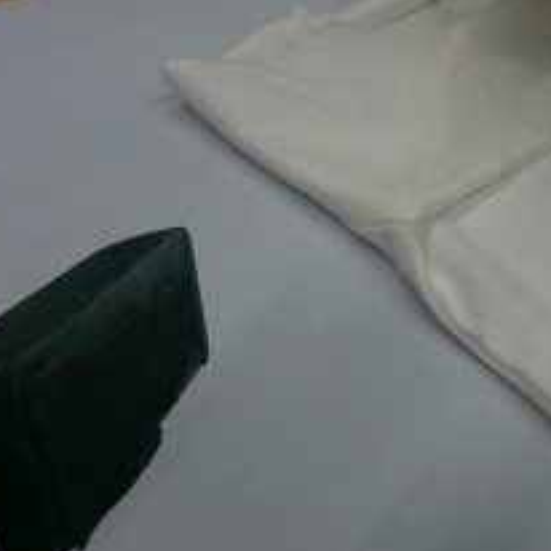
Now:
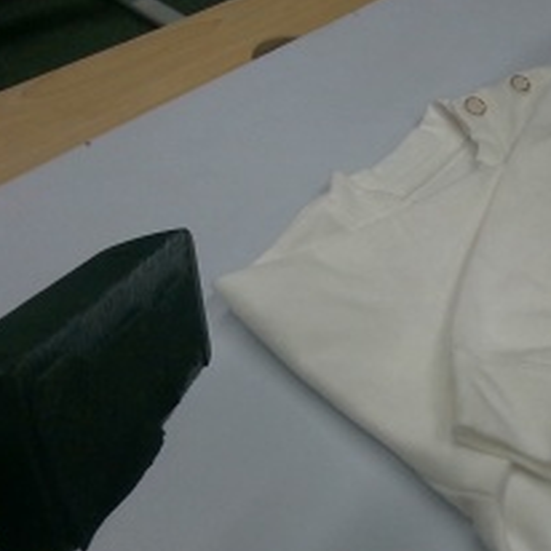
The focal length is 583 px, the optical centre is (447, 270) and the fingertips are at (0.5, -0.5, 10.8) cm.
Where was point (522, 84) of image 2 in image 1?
out of view
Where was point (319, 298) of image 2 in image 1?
[264, 87]
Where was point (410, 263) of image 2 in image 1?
[361, 74]
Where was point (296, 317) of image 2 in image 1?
[237, 97]
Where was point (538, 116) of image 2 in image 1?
out of view
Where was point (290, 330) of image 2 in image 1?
[229, 106]
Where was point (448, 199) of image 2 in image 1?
[404, 31]
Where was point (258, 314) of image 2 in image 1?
[198, 91]
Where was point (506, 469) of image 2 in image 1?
[427, 211]
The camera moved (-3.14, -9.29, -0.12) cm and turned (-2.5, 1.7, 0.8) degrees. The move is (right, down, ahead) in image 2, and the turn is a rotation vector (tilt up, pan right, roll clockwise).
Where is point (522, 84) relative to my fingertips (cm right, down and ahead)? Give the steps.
Same point in image 1: out of view, so can't triangulate
Depth ≈ 33.7 cm
Right of the camera = (x − centre x) × depth ÷ focal length = (522 − 447) × 33.7 ÷ 583 = 4.3 cm
Down from the camera = (y − centre y) × depth ÷ focal length = (84 − 270) × 33.7 ÷ 583 = -10.8 cm
Offset = (right, down, depth) − fingertips = (4.3, -10.8, 33.7) − (0.5, -0.5, 10.8) = (3.8, -10.3, 22.9) cm
Is that point where the fingertips would close? no
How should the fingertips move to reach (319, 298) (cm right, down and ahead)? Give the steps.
Same point in image 1: (264, 87)
Lens distortion: small
Corrected for the turn = (264, 87) rotated by (2.5, -1.7, -0.8) degrees = (239, 59)
Shift in y = 59 − 298 = -239 px
Pixels from centre = 59 − 270 = -211 px
Depth = (focal length × move down − pixels from centre × move ahead) ÷ shift = (583 × (-9.29) − (-211) × (-0.12)) ÷ (-239) = (-5416.07 − 25.32) ÷ (-239) = -5441.39 ÷ (-239) = 22.8 cm
Right of the camera = (x − centre x) × depth ÷ focal length = (319 − 447) × 22.8 ÷ 583 = -5.0 cm
Down from the camera = (y − centre y) × depth ÷ focal length = (298 − 270) × 22.8 ÷ 583 = 1.1 cm
Offset = (right, down, depth) − fingertips = (-5.0, 1.1, 22.8) − (0.5, -0.5, 10.8) = (-5.5, 1.6, 12.0) cm
Is that point where the fingertips would close? no
